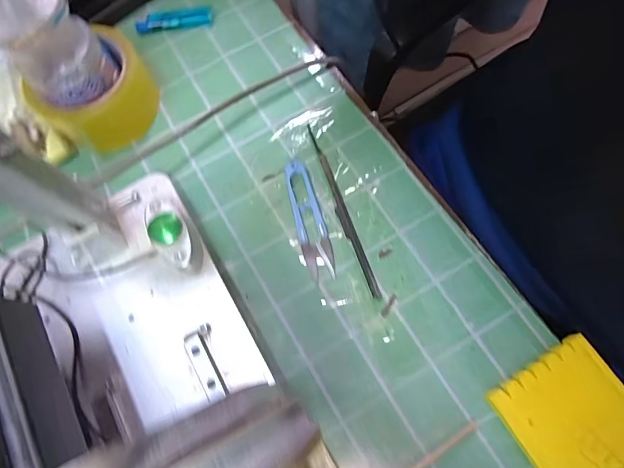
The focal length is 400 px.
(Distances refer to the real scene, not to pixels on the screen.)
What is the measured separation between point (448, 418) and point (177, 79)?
1.228ft

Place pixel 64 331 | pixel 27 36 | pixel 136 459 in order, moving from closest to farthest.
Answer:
pixel 136 459
pixel 27 36
pixel 64 331

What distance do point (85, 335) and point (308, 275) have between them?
0.564ft

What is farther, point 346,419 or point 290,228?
point 290,228

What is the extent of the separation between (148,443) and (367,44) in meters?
0.673

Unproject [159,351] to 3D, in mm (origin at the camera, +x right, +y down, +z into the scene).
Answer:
(-110, 85, 294)

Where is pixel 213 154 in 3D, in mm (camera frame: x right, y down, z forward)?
(-89, -72, 363)

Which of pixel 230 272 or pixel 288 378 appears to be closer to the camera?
pixel 288 378

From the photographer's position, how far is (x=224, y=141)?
14.43 inches

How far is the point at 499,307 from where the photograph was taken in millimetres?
307

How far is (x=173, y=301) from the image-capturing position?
0.308m

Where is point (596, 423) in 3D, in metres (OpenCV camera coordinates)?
(0.187, 0.124, 0.267)

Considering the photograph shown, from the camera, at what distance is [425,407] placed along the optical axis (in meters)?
0.285

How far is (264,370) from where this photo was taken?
0.289 m

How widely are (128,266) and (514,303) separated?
0.961 ft

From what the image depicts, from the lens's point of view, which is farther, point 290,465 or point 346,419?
point 346,419

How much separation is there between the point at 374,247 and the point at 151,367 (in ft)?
0.619

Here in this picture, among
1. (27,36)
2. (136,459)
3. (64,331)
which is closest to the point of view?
(136,459)

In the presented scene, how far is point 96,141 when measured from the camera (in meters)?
0.353

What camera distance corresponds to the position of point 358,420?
28.6 cm

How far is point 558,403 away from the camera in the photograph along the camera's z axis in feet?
0.888

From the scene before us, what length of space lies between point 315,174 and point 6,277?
0.253 m

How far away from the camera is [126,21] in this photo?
1.357 feet
